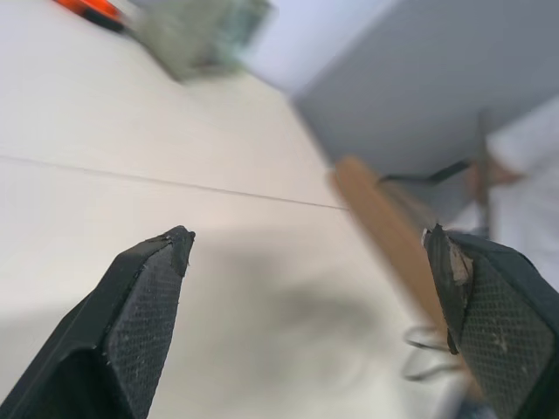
**What's the depth of the point at (160, 305) in this frame? Answer in a sentence.**
From where the picture was taken, the point at (160, 305) is about 3.1 in away.

**Is the distance from the camera to the point at (189, 77) smaller than the distance from the camera to the point at (496, 318)? Reply YES or NO.**
NO

**I'd like to know which is nearer the camera: the point at (244, 44) or the point at (157, 30). Answer in a sentence.**
Of the two, the point at (244, 44) and the point at (157, 30), the one nearest the camera is the point at (157, 30).

**Please report the distance between the lens and the point at (502, 314). Tell me briefly.**
The point at (502, 314) is at a depth of 2.6 in.

**how far away is the point at (304, 72) from the camera in this shot
Answer in a sentence.**
From the lens, the point at (304, 72) is about 34.3 in away.

**How distant is the point at (496, 318) from the point at (244, 44)? Answer in a sentence.**
Measured in 3D, the distance from the point at (244, 44) to the point at (496, 318) is 23.6 in.

